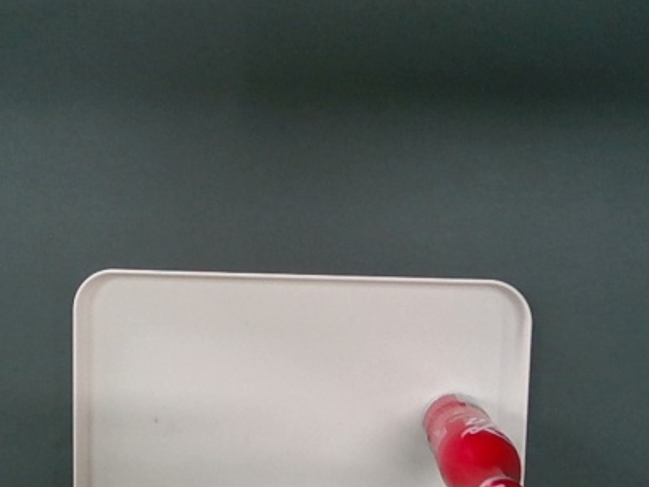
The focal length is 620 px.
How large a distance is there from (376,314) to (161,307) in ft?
0.586

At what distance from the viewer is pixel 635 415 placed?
0.502 meters

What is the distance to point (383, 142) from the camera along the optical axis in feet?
1.684

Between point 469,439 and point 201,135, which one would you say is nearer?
point 469,439

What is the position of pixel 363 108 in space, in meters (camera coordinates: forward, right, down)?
(0.515, 0.031, -0.109)

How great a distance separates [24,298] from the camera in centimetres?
51.2

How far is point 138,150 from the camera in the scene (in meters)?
0.516

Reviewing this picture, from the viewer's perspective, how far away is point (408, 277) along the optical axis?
1.666 feet

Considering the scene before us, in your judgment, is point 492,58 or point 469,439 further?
point 492,58

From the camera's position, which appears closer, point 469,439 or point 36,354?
point 469,439

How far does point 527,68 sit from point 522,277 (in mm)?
167

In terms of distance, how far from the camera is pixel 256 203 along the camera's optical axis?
0.513 m

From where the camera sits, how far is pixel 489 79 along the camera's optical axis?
1.687ft

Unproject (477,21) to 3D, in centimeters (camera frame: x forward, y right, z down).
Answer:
(51.6, 12.2, -17.7)

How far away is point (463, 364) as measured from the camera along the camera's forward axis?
50.4 centimetres

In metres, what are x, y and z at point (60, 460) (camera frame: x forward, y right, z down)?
(0.506, -0.227, 0.186)

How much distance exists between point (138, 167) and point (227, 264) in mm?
109

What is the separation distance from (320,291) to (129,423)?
0.645 ft

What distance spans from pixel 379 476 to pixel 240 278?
0.657 feet

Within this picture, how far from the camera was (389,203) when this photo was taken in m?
0.511

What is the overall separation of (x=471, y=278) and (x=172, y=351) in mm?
253
